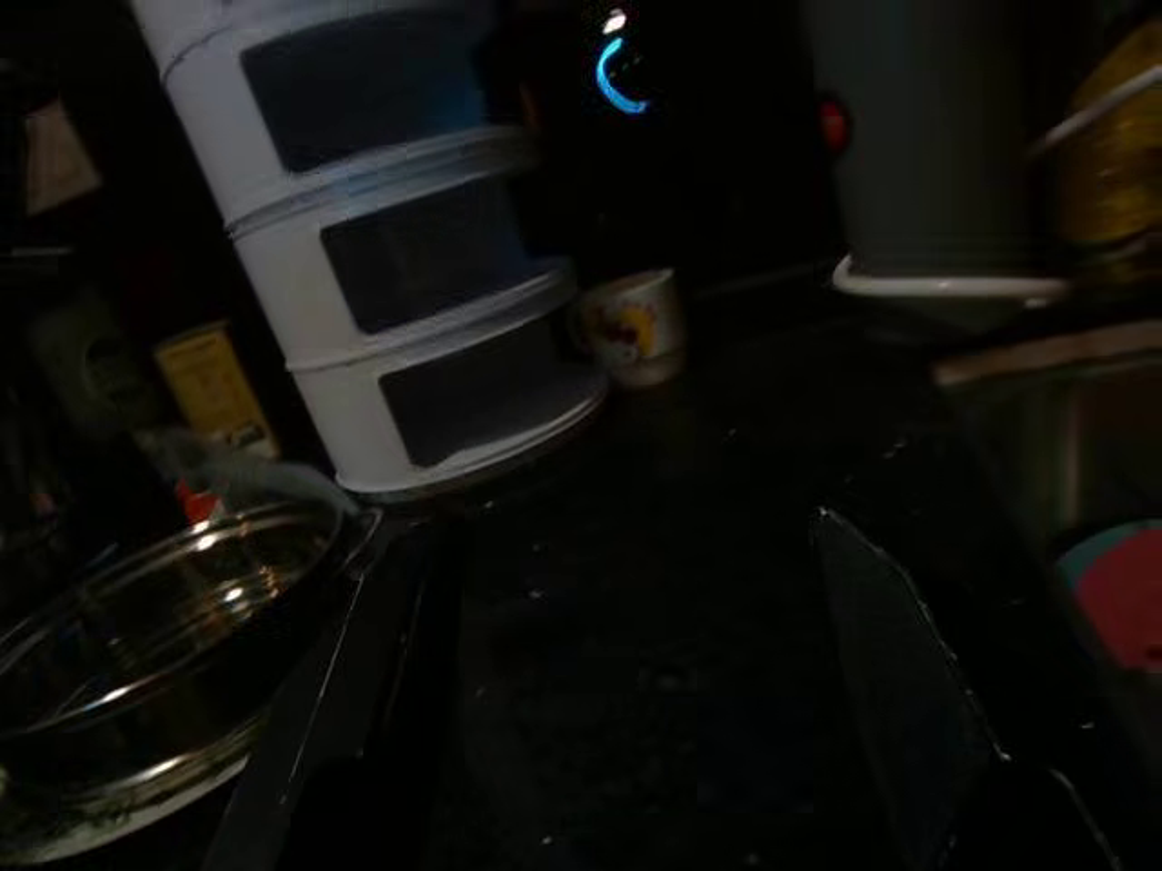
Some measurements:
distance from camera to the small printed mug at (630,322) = 58cm
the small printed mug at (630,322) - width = 8cm
